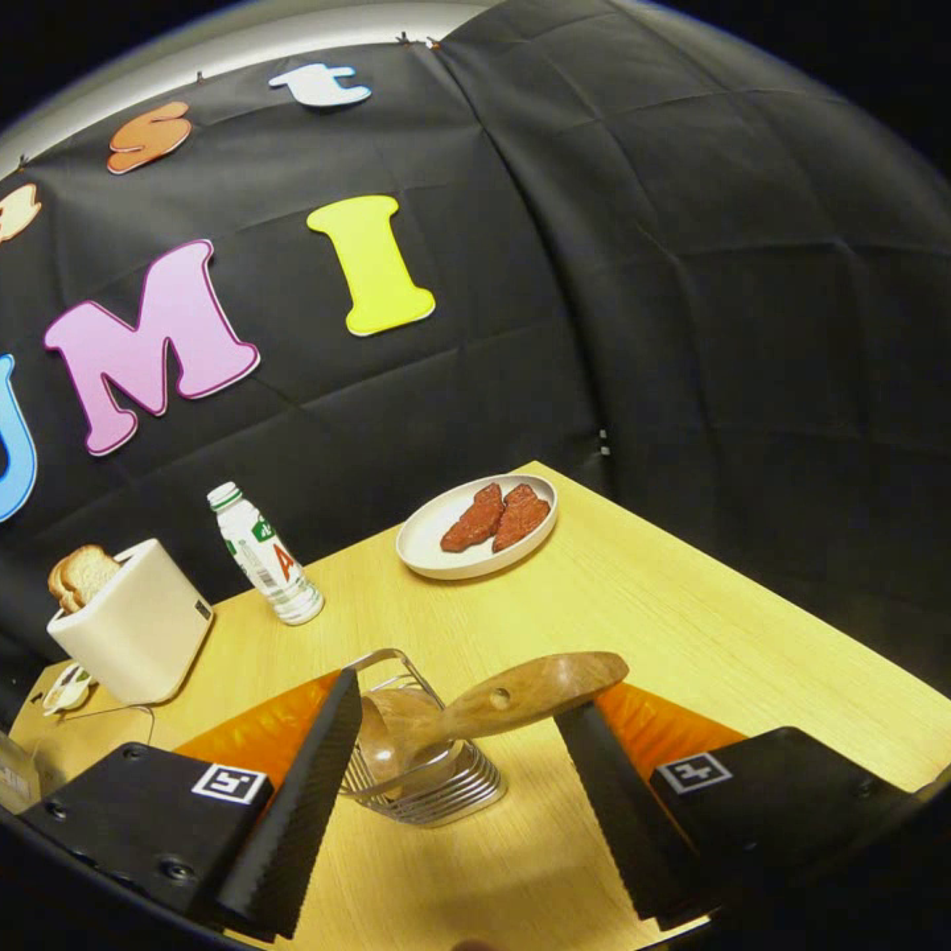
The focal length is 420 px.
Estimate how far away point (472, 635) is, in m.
0.360
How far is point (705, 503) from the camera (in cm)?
76.0
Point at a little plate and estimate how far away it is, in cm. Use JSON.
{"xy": [449, 565], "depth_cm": 43.7}
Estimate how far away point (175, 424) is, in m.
0.622
